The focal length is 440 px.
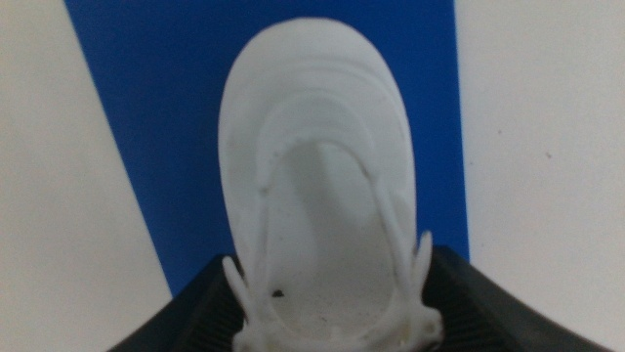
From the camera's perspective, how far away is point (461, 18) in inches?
4.57

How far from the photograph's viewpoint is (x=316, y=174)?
0.405ft

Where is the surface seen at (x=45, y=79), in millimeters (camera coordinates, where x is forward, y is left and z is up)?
(147, 90, 33)

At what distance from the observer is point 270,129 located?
12.3 centimetres

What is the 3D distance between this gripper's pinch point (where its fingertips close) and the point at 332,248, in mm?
12

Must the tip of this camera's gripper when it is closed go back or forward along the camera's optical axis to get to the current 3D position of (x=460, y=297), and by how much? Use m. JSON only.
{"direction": "back", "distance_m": 0.029}

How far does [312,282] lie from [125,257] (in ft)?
0.285

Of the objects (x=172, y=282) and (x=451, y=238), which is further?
(x=172, y=282)

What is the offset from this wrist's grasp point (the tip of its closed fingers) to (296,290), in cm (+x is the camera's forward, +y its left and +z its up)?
(1.1, 1.0, -0.4)

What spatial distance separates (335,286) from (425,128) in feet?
0.175

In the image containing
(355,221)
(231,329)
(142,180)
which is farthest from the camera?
(142,180)

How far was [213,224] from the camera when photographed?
166mm

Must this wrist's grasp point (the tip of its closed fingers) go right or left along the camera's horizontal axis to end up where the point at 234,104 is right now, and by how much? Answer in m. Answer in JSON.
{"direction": "left", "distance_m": 0.027}

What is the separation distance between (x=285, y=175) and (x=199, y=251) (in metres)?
0.067

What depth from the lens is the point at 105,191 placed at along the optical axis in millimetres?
164

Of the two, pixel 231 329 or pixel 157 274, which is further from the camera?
pixel 157 274

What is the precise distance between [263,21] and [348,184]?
5.4 centimetres

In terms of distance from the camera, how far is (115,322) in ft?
0.617

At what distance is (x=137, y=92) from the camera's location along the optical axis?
148 millimetres

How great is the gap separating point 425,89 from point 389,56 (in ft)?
0.045

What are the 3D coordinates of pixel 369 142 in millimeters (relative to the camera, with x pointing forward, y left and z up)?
(123, -15, 10)

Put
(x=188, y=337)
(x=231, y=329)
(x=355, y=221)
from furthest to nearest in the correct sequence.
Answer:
1. (x=355, y=221)
2. (x=231, y=329)
3. (x=188, y=337)

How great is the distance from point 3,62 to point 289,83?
100 mm

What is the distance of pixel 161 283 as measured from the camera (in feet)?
0.588

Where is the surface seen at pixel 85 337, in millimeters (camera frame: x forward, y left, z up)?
(193, 101, -69)

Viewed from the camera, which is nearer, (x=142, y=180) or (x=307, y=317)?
(x=307, y=317)

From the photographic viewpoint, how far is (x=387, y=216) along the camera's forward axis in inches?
4.99
